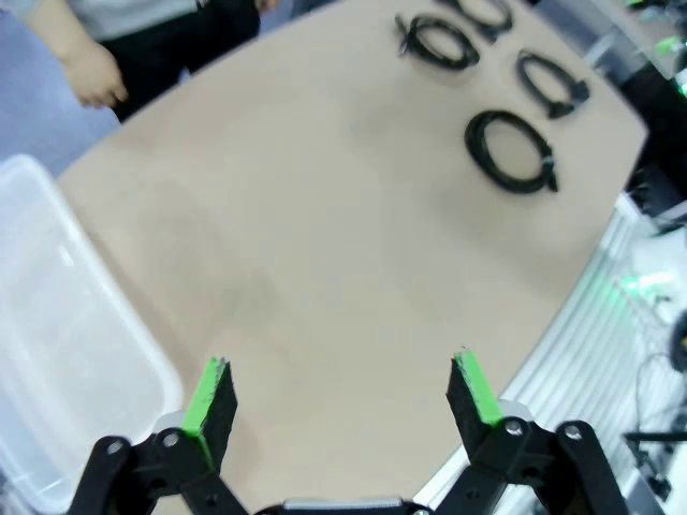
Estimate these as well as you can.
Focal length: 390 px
Query: Range to the spot at [612, 328], in centimetres? Just the number.
Result: 67.0
Query: Please compute the straight-line distance between the spot at [414, 153] and the spot at [432, 70]. [centimetres] Just the number.
Result: 17.8
Query: Please tell me the depth of the spot at [432, 70] as seen from the camera. [centimetres] Just the number.
Result: 56.5
Query: How far does the camera sit from the spot at [394, 495], in centimetres? Just the number.
Result: 38.5
